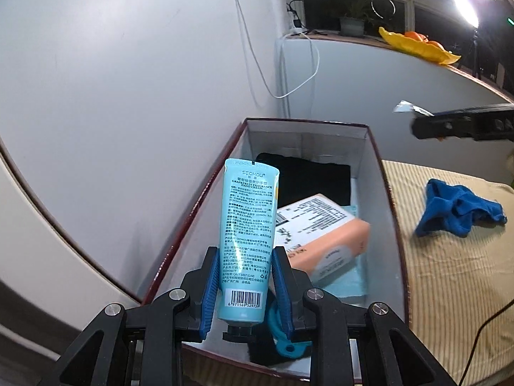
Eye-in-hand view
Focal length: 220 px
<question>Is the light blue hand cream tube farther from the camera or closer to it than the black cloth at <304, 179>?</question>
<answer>closer</answer>
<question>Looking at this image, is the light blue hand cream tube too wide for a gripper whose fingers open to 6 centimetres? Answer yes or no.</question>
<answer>No.</answer>
